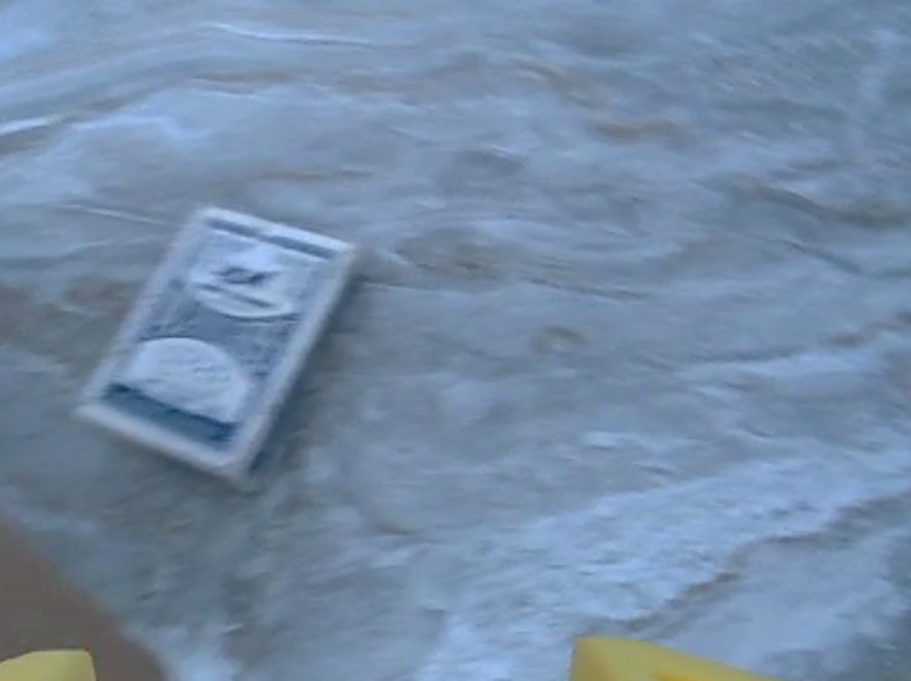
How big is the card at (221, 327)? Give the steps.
Physical span ≈ 9.0 cm
Edge pixels: (156, 451), (276, 224)
Span in the image = sqrt((276 - 156)^2 + (451 - 224)^2) = 257 px
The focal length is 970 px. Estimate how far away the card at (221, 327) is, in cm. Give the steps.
Distance from the camera = focal length * physical span / span in the image = 970 * 9.0 / 257 = 34.0 cm
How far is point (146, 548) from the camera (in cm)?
31.1
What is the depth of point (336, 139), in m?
0.381
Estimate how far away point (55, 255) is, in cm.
38.7
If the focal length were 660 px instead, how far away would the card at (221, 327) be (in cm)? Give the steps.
Distance from the camera = focal length * physical span / span in the image = 660 * 9.0 / 257 = 23.1 cm
